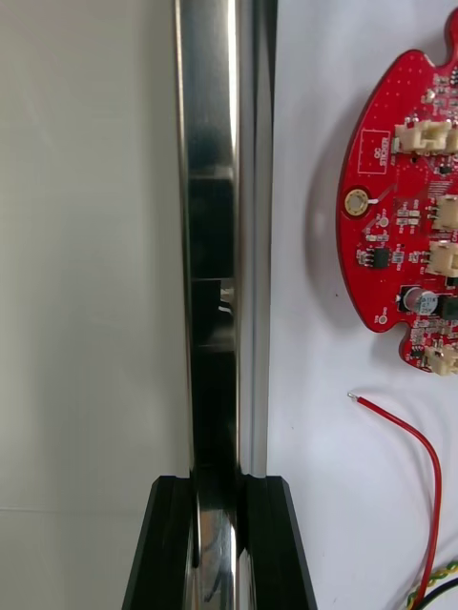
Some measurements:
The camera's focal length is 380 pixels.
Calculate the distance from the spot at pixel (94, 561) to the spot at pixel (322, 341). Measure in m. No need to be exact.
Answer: Best guess: 0.12 m.
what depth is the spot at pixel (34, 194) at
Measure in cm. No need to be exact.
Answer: Maybe 11 cm.
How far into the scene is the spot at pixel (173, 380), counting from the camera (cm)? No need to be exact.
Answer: Its depth is about 12 cm.
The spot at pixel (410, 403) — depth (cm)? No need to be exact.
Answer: Looks like 13 cm.
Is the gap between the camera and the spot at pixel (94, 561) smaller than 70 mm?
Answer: No
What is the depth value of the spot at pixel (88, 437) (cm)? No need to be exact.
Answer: Roughly 13 cm from the viewpoint.
